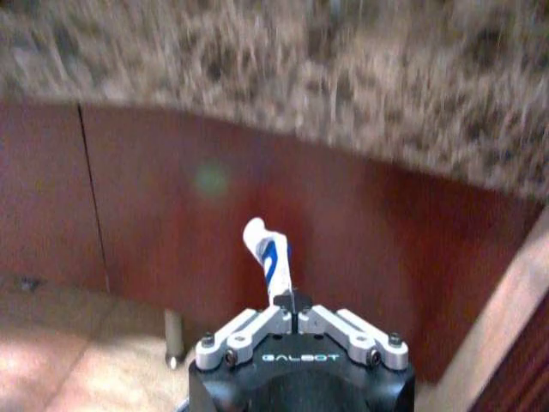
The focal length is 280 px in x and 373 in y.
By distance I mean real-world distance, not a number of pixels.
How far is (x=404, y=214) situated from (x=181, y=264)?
432mm

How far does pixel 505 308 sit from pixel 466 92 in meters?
0.32

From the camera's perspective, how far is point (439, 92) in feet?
1.16

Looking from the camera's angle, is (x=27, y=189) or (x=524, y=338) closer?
(x=524, y=338)

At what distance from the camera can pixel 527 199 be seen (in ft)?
1.44

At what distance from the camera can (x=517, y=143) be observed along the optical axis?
0.37m

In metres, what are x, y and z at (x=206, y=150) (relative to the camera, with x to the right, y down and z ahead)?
(-0.118, -0.078, 0.468)

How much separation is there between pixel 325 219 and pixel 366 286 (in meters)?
0.14

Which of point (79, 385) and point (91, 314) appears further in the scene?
point (91, 314)

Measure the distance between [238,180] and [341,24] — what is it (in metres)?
0.24

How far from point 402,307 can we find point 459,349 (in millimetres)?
153

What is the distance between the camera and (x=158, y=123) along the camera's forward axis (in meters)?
0.46

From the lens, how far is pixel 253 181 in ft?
1.57

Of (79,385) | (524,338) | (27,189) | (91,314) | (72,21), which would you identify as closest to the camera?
(72,21)

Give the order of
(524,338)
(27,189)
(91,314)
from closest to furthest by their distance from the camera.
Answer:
(524,338), (27,189), (91,314)

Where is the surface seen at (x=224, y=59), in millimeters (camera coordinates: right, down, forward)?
(-69, -151, 366)

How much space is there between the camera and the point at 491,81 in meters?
0.34

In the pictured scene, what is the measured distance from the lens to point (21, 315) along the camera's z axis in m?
0.78

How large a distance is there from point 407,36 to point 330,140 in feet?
0.43

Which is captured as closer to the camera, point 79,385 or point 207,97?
point 207,97

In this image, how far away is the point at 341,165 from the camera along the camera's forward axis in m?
0.45

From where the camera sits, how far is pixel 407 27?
329 mm

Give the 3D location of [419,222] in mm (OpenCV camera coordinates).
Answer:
(243, 13, 473)
